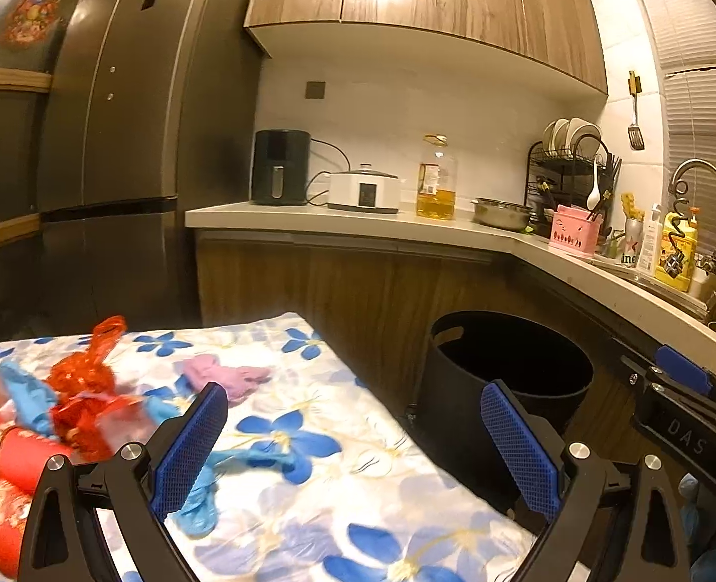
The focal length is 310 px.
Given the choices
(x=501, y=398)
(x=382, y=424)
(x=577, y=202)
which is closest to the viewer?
(x=501, y=398)

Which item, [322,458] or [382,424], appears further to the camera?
[382,424]

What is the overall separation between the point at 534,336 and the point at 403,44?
1198 millimetres

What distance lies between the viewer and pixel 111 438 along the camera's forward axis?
5.72 inches

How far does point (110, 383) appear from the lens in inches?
8.98

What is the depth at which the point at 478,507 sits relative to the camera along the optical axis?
206 millimetres

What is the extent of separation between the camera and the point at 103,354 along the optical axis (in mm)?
233

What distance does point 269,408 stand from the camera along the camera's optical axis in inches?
12.42

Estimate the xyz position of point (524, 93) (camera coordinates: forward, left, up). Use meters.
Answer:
(1.148, -0.829, 0.993)

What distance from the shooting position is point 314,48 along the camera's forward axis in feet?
3.443

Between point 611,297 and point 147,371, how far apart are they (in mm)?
714

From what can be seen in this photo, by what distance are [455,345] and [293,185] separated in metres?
0.897

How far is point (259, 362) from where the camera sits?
0.412 meters

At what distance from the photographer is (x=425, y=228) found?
0.823m

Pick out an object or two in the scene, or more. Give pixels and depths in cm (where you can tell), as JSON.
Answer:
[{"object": "crumpled red plastic bag", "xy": [88, 384]}, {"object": "pink wad", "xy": [220, 377]}, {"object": "flower-printed cloth", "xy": [316, 504], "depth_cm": 19.8}]

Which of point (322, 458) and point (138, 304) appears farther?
point (138, 304)

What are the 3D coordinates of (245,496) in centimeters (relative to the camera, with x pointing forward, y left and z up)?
(19.2, 8.8, -16.0)

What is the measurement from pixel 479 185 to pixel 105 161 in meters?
1.486
